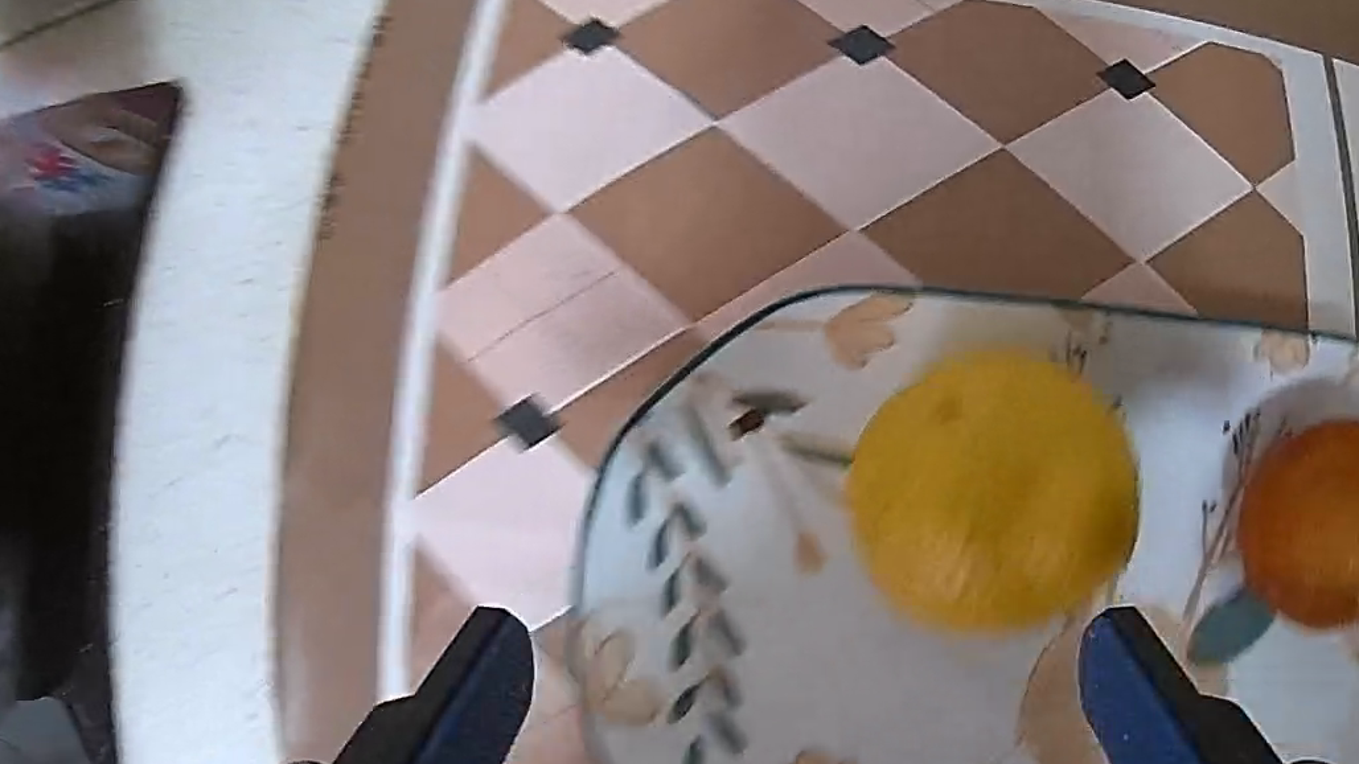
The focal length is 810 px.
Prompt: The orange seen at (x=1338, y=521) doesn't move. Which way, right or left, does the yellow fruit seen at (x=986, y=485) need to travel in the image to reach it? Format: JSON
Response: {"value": "right"}

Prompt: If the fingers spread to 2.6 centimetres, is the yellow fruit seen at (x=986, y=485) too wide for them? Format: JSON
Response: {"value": true}

